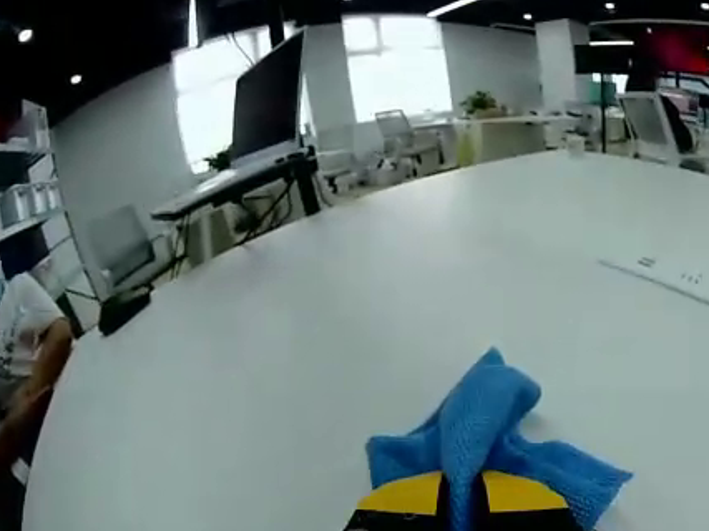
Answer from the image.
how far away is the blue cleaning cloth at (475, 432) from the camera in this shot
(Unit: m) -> 0.103 m
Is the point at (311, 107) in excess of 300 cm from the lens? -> yes
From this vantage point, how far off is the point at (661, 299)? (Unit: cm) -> 17.2 cm
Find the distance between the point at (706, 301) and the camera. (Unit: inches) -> 6.0 in
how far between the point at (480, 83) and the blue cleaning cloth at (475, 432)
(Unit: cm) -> 598.1 cm
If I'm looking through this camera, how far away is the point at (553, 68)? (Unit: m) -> 4.393 m
